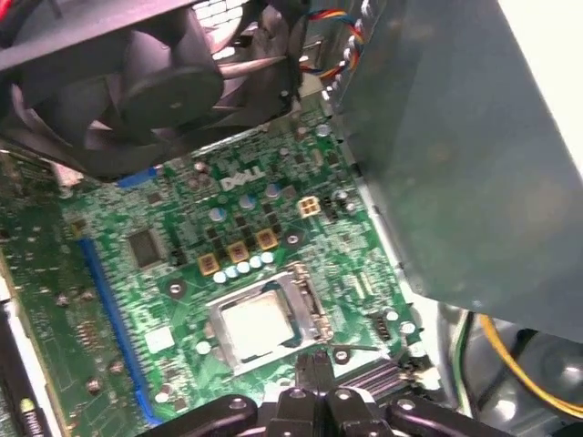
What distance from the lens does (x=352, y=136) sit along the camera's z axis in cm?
22.2

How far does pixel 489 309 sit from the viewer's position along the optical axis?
0.486 ft

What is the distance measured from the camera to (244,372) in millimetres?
208

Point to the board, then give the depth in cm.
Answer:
(174, 272), 21.4 cm

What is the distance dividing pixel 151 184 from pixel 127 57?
0.119 m

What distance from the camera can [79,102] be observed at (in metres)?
0.118

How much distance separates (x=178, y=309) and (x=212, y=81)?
141 millimetres

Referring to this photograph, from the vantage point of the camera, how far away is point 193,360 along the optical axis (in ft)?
0.688

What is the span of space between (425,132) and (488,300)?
0.073 metres

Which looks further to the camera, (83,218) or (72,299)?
(83,218)

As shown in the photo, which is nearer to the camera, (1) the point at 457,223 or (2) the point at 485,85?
(2) the point at 485,85

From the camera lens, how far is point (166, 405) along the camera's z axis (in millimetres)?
206

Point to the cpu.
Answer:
(257, 321)

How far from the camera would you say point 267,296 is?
0.211m

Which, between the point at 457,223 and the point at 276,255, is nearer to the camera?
the point at 457,223

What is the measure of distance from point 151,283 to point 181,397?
6.8 centimetres

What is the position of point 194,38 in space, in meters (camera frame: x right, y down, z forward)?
(-0.031, -0.060, 0.116)

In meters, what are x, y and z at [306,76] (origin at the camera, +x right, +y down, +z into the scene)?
(0.008, -0.081, 0.198)

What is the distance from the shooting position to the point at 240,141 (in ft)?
0.732
